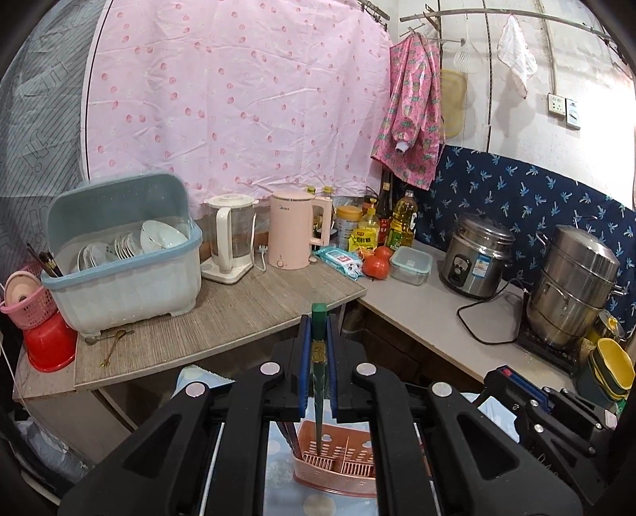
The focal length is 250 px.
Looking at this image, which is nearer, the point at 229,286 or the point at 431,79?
the point at 229,286

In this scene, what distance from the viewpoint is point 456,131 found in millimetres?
933

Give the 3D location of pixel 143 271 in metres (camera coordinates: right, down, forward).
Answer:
(-0.340, 0.027, 0.388)

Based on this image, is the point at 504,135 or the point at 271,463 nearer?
the point at 271,463

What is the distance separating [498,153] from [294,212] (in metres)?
0.95

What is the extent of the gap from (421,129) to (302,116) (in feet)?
1.68

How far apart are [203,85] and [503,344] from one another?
1.12 meters

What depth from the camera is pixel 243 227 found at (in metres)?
0.67

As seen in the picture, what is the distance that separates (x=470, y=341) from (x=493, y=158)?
2.430 ft

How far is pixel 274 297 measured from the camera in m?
0.63

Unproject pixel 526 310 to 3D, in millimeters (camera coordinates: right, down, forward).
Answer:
(683, 173, 574)

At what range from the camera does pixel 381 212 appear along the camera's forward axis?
3.376ft

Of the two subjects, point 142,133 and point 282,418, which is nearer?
point 282,418

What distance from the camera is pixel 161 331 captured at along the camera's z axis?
17.69 inches

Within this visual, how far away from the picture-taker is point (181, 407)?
52 mm

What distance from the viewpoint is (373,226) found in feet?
2.97

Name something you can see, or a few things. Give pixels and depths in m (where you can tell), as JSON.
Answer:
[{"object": "rice cooker", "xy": [477, 258], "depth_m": 0.674}, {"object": "pink slotted utensil basket", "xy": [338, 464], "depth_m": 0.284}, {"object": "wooden counter", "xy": [223, 317], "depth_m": 0.529}, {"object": "dish rack", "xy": [123, 254]}, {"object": "green chopstick", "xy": [319, 381]}]

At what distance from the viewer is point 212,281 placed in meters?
0.66
